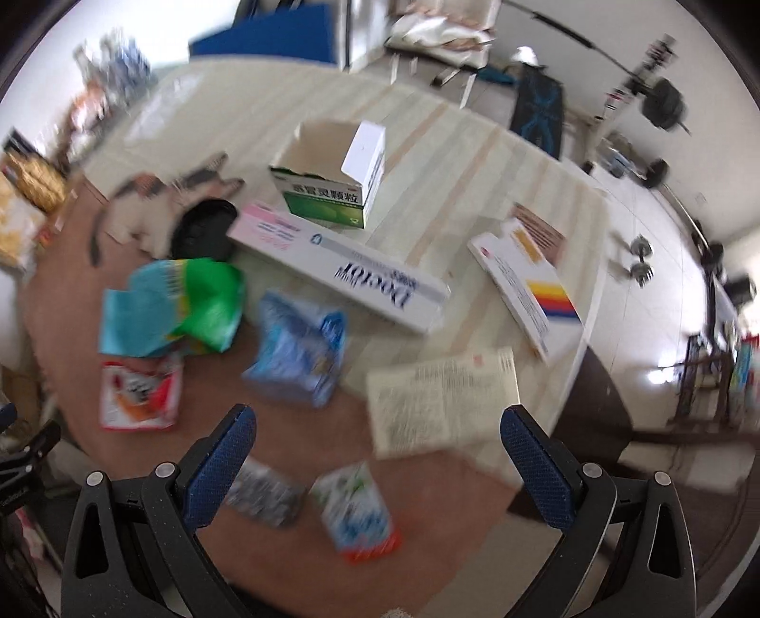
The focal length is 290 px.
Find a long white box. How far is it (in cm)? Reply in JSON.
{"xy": [342, 271], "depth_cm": 25.2}
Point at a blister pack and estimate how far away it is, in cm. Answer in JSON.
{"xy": [264, 495], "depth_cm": 21.6}
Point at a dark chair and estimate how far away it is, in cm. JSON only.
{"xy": [599, 419], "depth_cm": 53.1}
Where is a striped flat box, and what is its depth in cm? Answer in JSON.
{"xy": [527, 281], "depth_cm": 25.6}
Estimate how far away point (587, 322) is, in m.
0.255
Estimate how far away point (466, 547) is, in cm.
20.8
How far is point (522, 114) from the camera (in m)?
1.122
